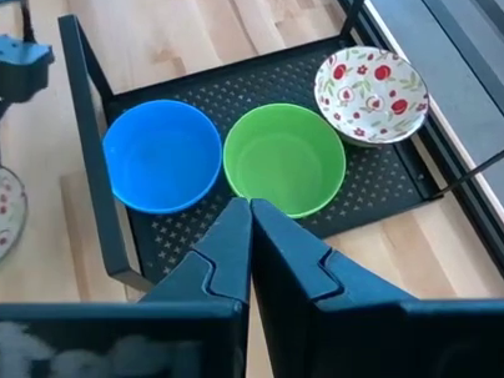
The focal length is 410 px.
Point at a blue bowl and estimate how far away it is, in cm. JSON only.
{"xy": [164, 149], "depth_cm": 44.8}
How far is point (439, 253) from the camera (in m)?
0.410
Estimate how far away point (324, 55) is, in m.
0.515
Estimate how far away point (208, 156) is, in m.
0.419
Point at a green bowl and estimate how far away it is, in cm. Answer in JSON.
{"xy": [283, 146], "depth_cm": 45.1}
